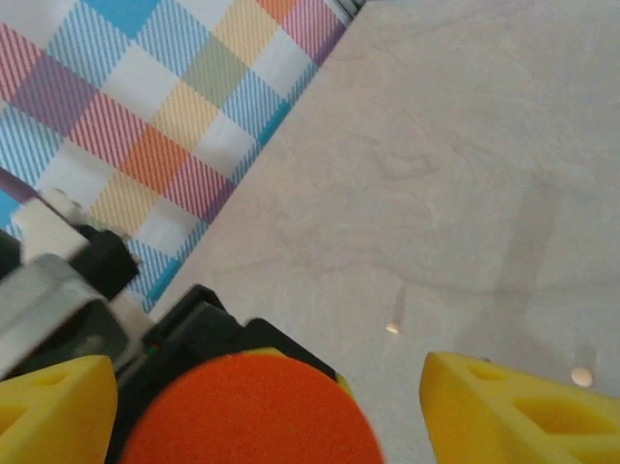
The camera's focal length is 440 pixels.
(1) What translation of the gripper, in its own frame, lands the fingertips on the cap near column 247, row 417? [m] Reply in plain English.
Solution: 0.00 meters to the left, 0.00 meters down and 0.01 meters back, gripper frame.
